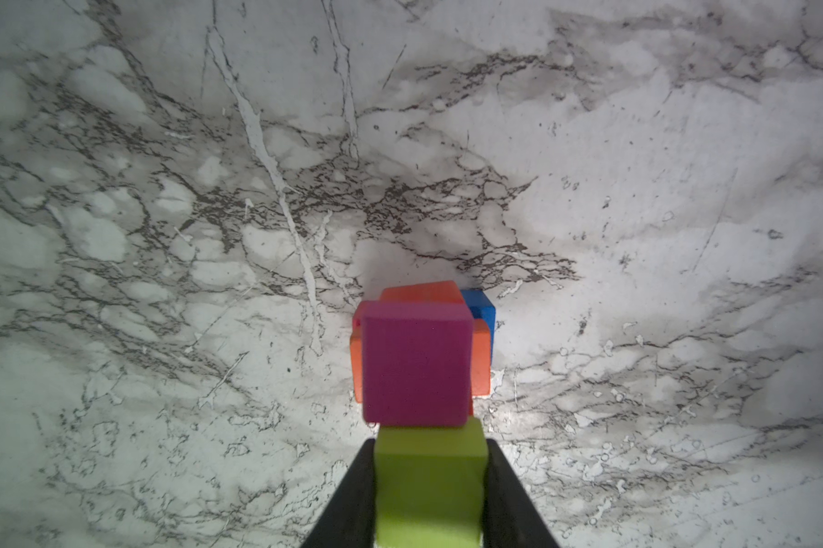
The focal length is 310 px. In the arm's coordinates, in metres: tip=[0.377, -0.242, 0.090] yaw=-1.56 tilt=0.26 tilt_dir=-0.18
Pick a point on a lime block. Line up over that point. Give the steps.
Lime block: pixel (430, 489)
Where the gripper would land: (425, 459)
Error right in the image ~ 0.000 m
Error up in the image ~ 0.004 m
Image right, in the arm's axes = (cos(yaw), sin(yaw)) = (cos(-1.56), sin(-1.56)) = (0.011, -1.000)
Image up, in the arm's axes = (-sin(yaw), cos(yaw)) = (1.000, 0.011)
Move = error right * image right + error up * image up = 0.000 * (0.011, -1.000) + 0.004 * (1.000, 0.011) = (0.004, 0.000) m
Goal = tip + move = (0.377, -0.242) + (0.004, 0.000) = (0.381, -0.242) m
Length of the move = sqrt(0.004**2 + 0.000**2) = 0.004 m
Lined up to begin with (within 0.02 m)? 0.004 < 0.02, so yes
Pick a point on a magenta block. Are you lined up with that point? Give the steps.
Magenta block: pixel (415, 366)
Where the gripper would land: (425, 459)
Error right in the image ~ -0.003 m
Error up in the image ~ 0.031 m
Image right, in the arm's axes = (cos(yaw), sin(yaw)) = (cos(-1.56), sin(-1.56)) = (0.011, -1.000)
Image up, in the arm's axes = (-sin(yaw), cos(yaw)) = (1.000, 0.011)
Move = error right * image right + error up * image up = -0.003 * (0.011, -1.000) + 0.031 * (1.000, 0.011) = (0.031, 0.003) m
Goal = tip + move = (0.377, -0.242) + (0.031, 0.003) = (0.408, -0.239) m
Length of the move = sqrt(0.031**2 + 0.003**2) = 0.031 m
Lined up (within 0.02 m)? 0.031 >= 0.02, so no
